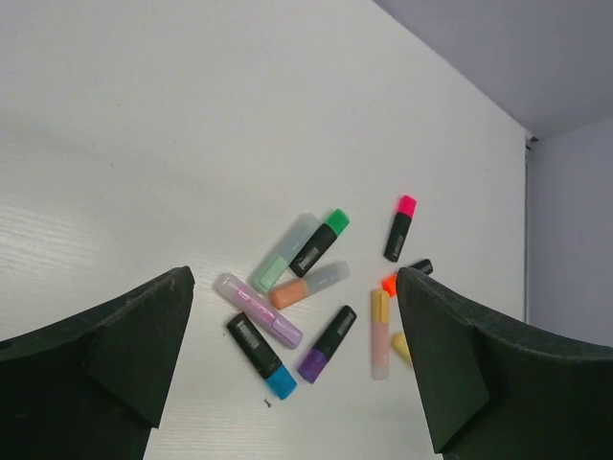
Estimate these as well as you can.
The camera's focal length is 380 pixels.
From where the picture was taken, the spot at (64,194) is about 33.2 centimeters away.
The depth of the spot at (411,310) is 13.3 centimeters.
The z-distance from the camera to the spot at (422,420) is 53.4 centimeters.
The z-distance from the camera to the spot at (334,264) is 47.9 centimeters.
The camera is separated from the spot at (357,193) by 52.9 centimeters.
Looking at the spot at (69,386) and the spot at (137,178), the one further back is the spot at (137,178).
